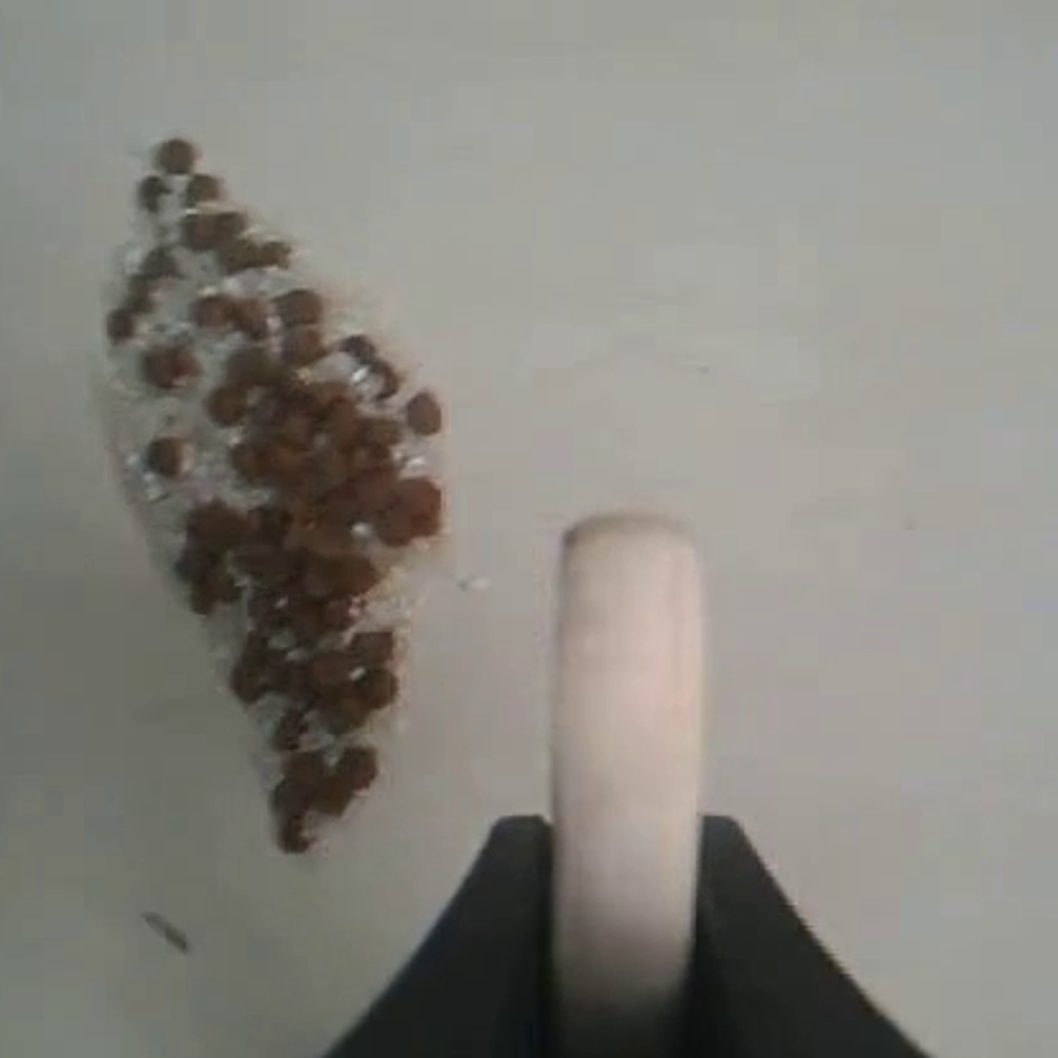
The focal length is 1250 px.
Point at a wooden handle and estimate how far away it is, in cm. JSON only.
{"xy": [630, 687], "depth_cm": 8.8}
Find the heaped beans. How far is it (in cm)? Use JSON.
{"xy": [297, 483], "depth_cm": 24.4}
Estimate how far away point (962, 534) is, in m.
0.198
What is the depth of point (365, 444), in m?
0.243
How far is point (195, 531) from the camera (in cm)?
25.7
